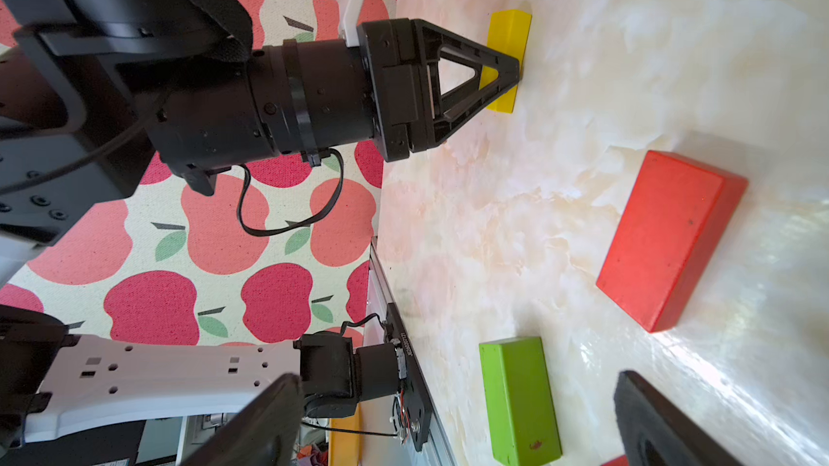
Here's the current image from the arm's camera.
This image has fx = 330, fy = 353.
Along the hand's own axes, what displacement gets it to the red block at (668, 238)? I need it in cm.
right: 7.7, up: 2.5, forward: 4.0
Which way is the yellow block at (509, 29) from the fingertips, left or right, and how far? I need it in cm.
right: 3.4
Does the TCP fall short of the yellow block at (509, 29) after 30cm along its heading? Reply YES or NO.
NO.
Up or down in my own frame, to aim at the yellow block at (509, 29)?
up
